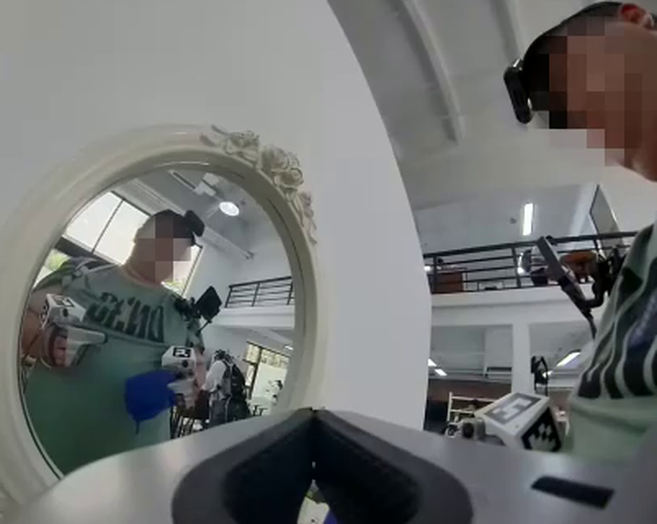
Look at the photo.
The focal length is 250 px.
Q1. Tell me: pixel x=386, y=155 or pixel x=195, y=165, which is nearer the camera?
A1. Pixel x=195, y=165 is closer to the camera.

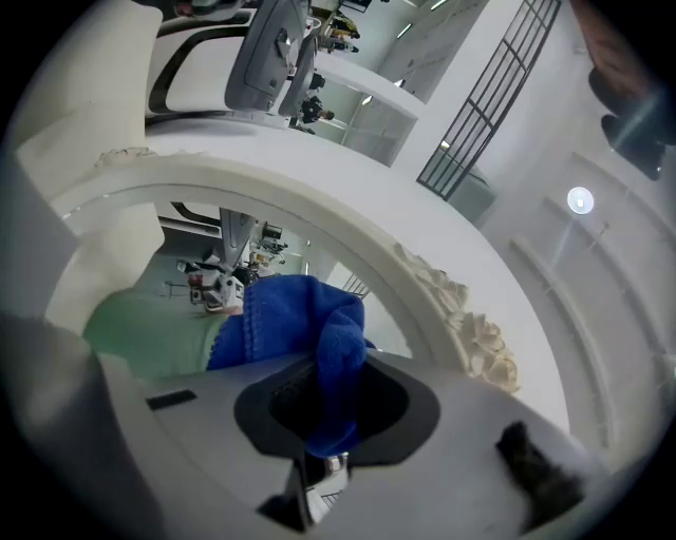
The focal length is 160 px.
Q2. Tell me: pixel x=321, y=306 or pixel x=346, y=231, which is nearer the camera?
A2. Pixel x=321, y=306 is closer to the camera.

